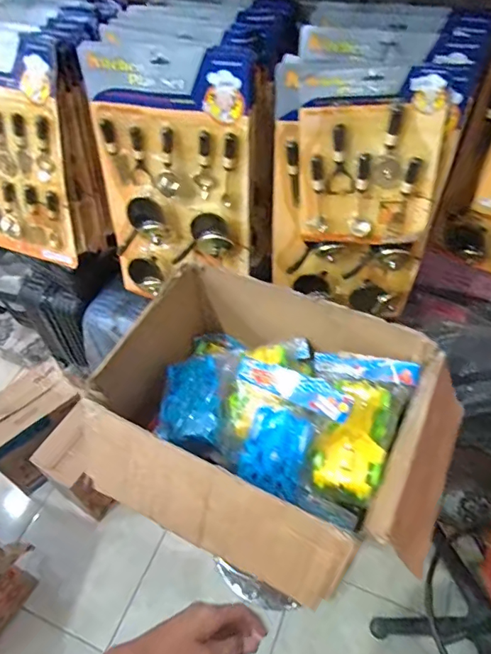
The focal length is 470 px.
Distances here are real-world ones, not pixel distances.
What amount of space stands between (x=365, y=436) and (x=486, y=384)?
1.843 feet

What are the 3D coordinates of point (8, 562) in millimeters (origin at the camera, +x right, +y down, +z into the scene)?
(-585, 582, 1158)

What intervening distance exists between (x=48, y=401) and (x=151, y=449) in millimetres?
873

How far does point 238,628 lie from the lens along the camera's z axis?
49.9cm

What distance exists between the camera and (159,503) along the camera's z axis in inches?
24.82

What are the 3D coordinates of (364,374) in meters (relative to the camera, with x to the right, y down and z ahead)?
(0.186, 0.075, 0.734)

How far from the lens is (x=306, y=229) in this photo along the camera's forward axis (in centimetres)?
84.6

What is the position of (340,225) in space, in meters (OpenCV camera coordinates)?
(0.167, -0.178, 0.822)

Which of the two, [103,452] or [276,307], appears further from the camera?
[276,307]

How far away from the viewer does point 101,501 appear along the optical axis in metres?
1.390

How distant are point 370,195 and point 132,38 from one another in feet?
1.531

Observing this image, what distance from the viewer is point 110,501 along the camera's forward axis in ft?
4.597

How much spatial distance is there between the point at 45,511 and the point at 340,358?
1136 millimetres

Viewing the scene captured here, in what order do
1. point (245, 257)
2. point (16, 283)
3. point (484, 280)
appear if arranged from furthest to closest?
point (16, 283), point (484, 280), point (245, 257)

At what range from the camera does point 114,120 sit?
0.795 meters

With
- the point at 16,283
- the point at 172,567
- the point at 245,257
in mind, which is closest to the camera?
the point at 245,257

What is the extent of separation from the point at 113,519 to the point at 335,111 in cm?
124.3

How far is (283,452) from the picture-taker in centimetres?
64.3

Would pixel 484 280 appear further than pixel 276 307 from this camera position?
Yes

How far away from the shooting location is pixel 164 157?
80.3cm

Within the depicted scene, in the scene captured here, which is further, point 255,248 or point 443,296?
point 443,296

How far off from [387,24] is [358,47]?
0.202 feet

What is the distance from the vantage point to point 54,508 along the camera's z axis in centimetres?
142.7
